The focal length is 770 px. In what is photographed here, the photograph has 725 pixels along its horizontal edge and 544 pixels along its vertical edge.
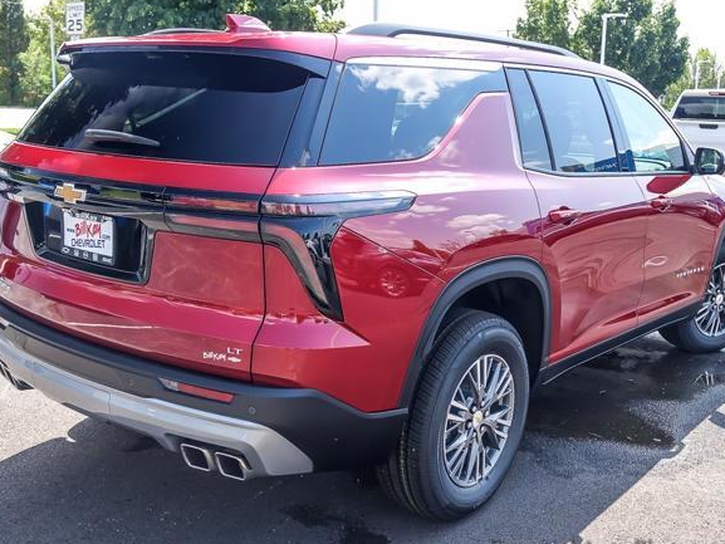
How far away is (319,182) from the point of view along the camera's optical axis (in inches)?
95.3

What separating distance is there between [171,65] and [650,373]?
3.75 meters

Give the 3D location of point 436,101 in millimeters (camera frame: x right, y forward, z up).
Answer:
(283, 2942, 652)

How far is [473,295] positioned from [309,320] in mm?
1046

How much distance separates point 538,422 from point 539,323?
0.97 meters

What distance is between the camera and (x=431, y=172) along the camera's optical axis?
278 cm

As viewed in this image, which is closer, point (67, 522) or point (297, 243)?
point (297, 243)

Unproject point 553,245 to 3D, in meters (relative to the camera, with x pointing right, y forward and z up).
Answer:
(0.82, 3.32, 0.11)

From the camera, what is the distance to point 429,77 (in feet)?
9.66

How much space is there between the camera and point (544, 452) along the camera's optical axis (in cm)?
381

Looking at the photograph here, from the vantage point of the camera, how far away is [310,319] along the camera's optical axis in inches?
96.2

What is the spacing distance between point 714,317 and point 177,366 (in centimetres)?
422

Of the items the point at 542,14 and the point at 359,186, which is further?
the point at 542,14

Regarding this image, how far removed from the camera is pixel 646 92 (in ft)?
14.9

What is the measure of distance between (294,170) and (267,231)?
0.21m

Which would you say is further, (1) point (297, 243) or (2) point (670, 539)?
(2) point (670, 539)

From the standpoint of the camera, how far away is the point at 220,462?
2.55m

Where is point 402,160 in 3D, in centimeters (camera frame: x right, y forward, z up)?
(14, 273, 40)

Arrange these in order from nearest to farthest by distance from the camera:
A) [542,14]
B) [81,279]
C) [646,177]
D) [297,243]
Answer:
[297,243]
[81,279]
[646,177]
[542,14]

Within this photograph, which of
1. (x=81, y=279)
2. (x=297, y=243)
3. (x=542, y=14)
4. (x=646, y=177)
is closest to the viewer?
(x=297, y=243)

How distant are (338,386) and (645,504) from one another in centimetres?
166

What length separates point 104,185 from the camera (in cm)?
261

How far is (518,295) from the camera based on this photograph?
11.1 feet
